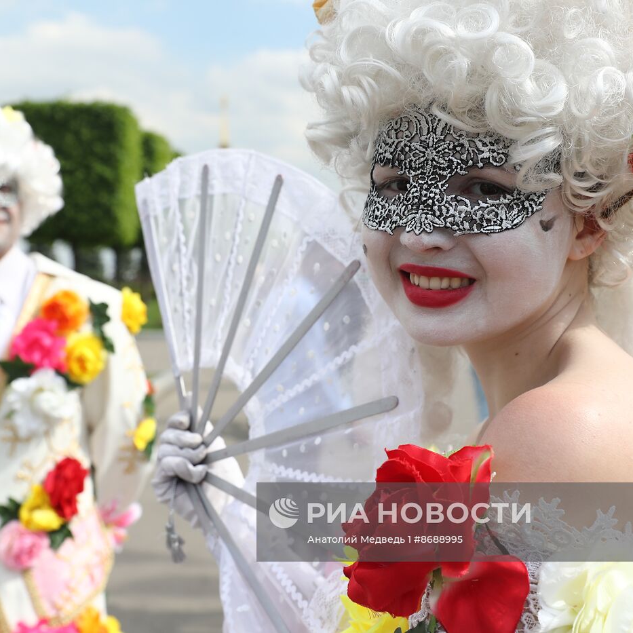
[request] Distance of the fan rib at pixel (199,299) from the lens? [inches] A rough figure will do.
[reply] 46
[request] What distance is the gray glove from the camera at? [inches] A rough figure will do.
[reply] 45
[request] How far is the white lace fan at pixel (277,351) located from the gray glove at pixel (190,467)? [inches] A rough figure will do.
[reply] 5
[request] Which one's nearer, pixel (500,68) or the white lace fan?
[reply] pixel (500,68)
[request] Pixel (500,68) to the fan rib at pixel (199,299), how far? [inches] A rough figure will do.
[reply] 15
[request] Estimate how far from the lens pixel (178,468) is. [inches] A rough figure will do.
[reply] 45
